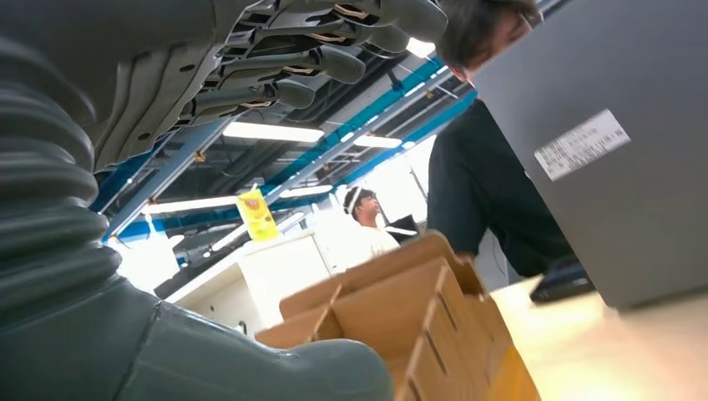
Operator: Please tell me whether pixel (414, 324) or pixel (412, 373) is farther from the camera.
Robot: The farther one is pixel (414, 324).
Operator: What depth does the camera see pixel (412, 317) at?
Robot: About 19.9 centimeters from the camera.
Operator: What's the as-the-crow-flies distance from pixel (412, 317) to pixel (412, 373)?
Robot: approx 7.0 centimeters
